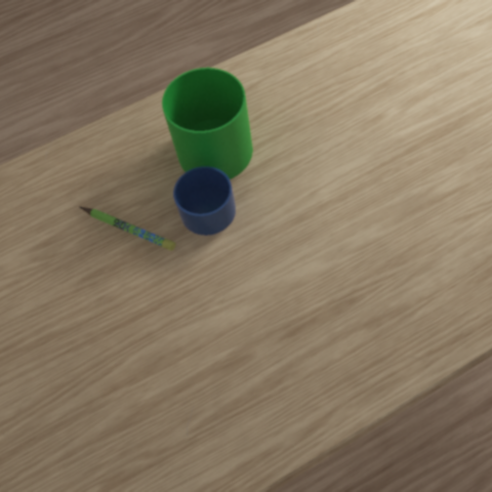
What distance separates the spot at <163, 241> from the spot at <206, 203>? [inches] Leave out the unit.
2.7
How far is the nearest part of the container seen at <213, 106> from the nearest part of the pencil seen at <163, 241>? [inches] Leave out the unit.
3.4
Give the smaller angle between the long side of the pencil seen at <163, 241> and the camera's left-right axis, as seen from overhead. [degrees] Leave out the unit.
27
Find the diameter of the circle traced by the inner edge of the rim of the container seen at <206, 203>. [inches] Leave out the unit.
2.4
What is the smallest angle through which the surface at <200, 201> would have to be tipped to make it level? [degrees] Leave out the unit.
0
